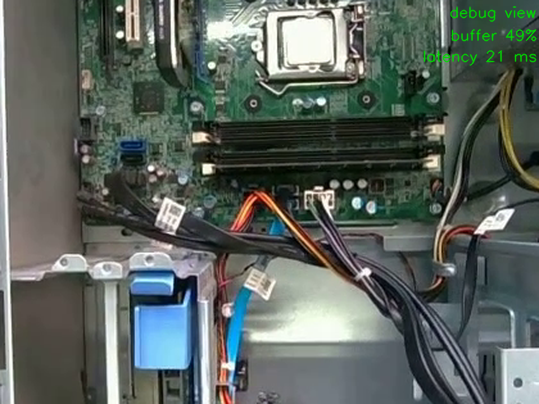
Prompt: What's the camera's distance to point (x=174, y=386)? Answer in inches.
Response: 8.1 in.

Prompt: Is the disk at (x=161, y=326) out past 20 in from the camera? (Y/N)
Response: N

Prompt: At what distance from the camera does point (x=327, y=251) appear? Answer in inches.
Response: 11.7 in or so.

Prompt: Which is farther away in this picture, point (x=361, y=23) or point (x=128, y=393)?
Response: The farther one is point (x=361, y=23).

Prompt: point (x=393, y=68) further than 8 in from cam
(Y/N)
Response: Y

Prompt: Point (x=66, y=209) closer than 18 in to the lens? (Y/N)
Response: Y

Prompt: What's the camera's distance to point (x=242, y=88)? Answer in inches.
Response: 13.6 in.

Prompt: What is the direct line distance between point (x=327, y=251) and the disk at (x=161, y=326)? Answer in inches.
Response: 4.9 in or so.

